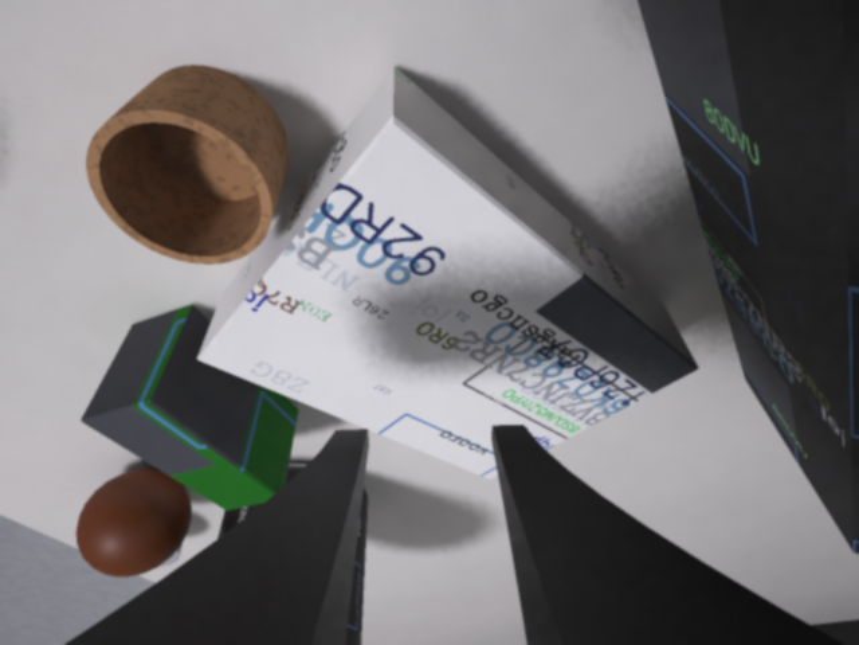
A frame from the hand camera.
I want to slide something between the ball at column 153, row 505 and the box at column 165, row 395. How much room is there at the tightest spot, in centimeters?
Approx. 5 cm
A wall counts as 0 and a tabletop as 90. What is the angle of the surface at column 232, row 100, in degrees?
Approx. 2°
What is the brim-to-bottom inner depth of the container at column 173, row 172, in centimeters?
Approx. 2 cm
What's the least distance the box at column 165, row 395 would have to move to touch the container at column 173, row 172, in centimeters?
Approx. 4 cm
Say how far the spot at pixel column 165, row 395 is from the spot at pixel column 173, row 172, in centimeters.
Approx. 6 cm
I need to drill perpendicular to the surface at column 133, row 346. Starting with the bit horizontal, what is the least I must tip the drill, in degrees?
Approx. 0°
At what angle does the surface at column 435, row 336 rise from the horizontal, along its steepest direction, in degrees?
Approx. 0°
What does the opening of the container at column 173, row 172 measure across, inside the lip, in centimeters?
Approx. 3 cm
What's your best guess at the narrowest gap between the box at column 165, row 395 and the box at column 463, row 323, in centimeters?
Approx. 1 cm
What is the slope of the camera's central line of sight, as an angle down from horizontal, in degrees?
Approx. 45°
